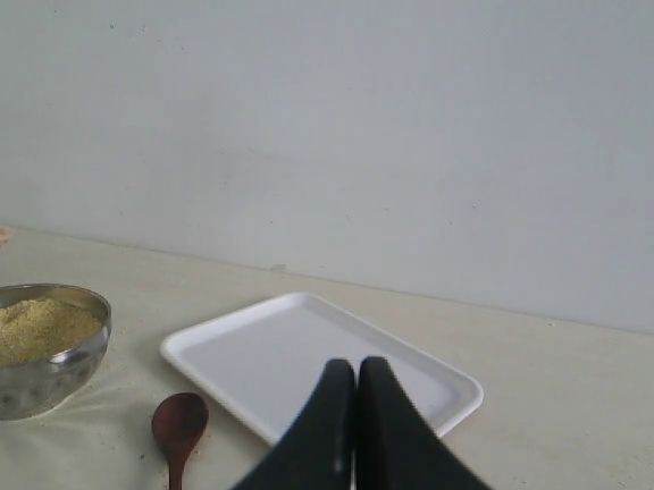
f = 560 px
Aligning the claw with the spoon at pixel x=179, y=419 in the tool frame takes 13.5 centimetres left and 20.1 centimetres down.
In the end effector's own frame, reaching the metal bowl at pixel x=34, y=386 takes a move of 22.4 centimetres left, 15.5 centimetres down and 23.7 centimetres forward.
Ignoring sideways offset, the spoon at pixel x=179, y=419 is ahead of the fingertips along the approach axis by 25.9 centimetres.
